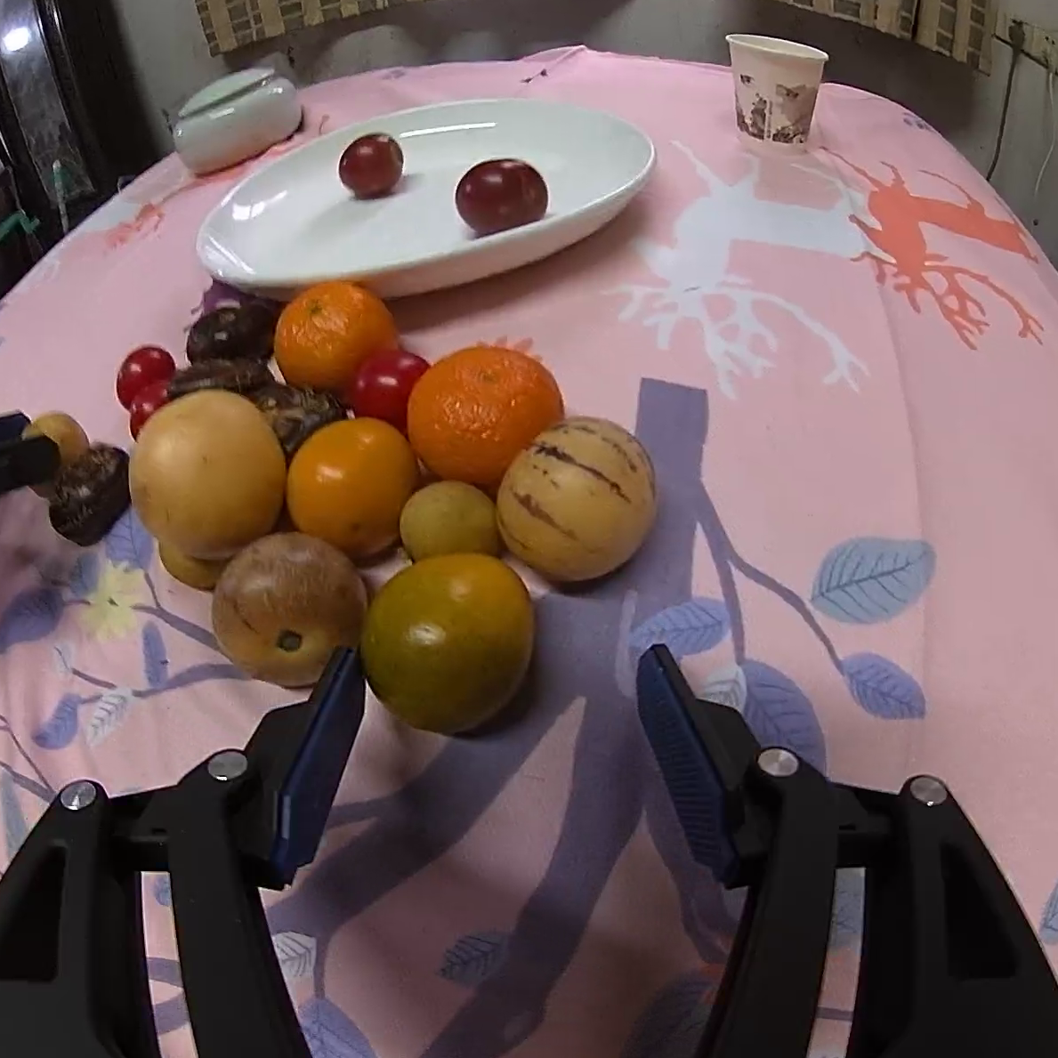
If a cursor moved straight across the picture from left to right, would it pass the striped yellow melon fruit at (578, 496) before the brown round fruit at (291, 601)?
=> no
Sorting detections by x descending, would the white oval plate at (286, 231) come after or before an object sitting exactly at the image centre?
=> after
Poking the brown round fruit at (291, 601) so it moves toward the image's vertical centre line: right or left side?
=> left
